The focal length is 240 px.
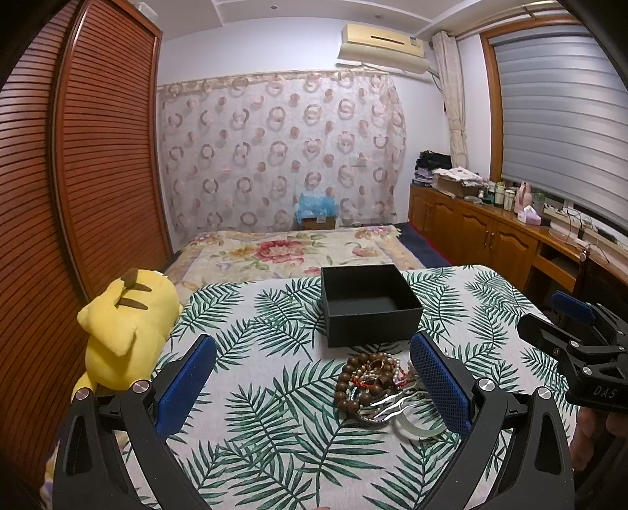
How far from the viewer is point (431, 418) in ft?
0.666

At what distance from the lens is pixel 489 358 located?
26.2cm

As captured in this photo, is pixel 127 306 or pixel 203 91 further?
pixel 203 91

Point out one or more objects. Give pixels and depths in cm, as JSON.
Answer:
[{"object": "leaf-print cloth", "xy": [274, 423], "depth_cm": 21.3}, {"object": "yellow plush toy", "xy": [125, 333], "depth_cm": 40.4}]

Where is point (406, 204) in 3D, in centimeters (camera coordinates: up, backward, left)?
(65.6, -232.9, -95.8)

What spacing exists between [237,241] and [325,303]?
3.952 ft

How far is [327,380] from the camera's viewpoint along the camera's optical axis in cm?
26.6

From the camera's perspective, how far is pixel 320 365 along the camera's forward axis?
0.289 m

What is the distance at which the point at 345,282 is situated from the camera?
40.5 cm

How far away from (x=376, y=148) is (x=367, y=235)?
1.094 m

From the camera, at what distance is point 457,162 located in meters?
1.817

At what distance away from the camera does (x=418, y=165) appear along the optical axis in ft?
6.911

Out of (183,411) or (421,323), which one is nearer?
(183,411)

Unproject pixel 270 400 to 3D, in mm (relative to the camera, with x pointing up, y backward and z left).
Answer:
(-151, -240, 49)

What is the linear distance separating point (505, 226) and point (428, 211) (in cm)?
91.9

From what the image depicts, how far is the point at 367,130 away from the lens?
1950 mm

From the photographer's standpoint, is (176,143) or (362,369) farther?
(176,143)

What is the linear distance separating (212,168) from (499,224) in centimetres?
231.0
